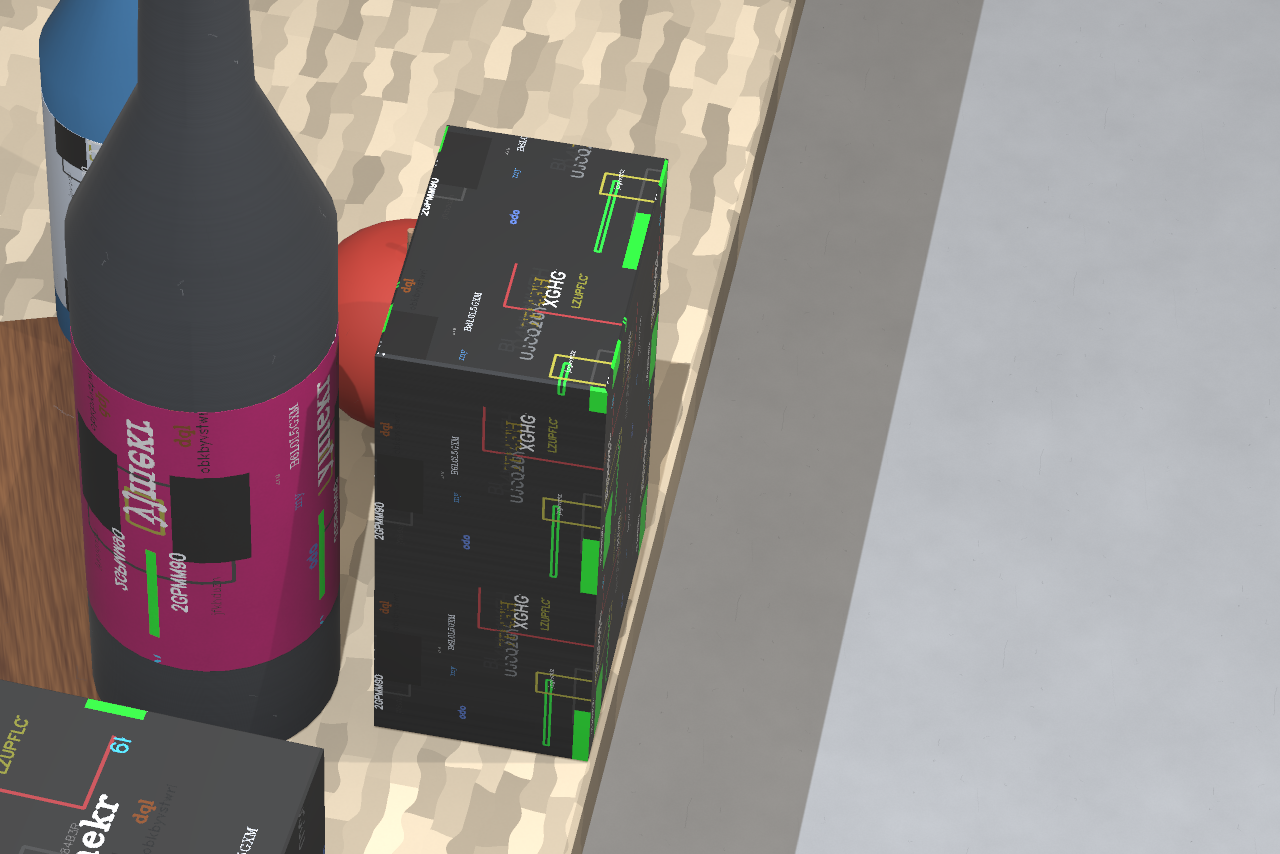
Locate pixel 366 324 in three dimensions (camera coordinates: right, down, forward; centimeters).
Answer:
(-8.6, -3.2, 147.6)

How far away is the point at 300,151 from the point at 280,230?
0.093 ft

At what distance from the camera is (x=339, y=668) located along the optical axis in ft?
4.747

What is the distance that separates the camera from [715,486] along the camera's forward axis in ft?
8.879

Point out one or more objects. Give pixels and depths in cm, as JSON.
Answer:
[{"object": "box", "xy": [515, 440], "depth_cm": 133.2}]

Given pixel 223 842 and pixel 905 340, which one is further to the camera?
pixel 905 340

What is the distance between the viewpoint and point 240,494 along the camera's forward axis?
4.399ft

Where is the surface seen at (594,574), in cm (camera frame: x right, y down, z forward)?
(-1.3, 4.3, 136.6)

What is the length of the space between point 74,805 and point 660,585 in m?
1.380

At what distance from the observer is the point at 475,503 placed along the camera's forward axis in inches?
53.30

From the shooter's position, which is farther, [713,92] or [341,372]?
[713,92]

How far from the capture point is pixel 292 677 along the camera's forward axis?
141.0 centimetres

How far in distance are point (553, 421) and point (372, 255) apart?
18.1 centimetres

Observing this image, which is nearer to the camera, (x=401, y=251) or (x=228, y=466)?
(x=228, y=466)

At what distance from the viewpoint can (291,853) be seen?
1284 mm

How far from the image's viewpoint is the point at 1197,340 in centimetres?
280.5

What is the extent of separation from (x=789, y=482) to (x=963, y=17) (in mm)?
427

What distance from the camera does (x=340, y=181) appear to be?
5.251 ft
